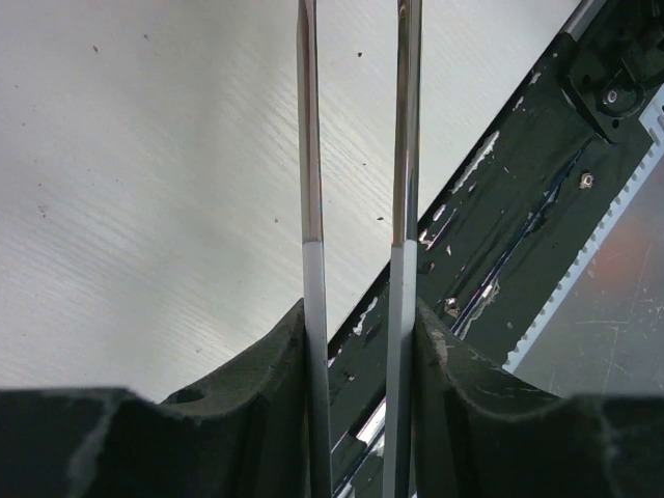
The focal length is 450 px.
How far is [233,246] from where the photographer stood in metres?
0.23

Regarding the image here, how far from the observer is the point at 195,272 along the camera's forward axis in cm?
22.5

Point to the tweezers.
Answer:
(406, 155)

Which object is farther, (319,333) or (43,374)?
(43,374)

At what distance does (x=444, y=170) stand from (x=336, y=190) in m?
0.07

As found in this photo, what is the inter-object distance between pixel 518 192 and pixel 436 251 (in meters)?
0.07

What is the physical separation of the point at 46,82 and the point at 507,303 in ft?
0.90

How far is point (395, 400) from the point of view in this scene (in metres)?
0.11

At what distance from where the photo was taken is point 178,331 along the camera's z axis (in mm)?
229

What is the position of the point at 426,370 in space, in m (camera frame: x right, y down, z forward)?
(0.019, 0.025, 0.089)

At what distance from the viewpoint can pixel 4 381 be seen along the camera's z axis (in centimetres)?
20.8

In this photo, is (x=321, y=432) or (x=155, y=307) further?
(x=155, y=307)

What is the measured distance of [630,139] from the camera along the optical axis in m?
0.30

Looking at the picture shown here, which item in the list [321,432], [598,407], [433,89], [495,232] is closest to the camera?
[598,407]

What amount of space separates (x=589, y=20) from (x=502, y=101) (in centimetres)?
8.1

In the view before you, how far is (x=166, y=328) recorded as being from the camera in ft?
0.74

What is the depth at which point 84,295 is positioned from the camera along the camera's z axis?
211mm

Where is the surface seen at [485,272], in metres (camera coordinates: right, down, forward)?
(0.099, 0.015, 0.282)
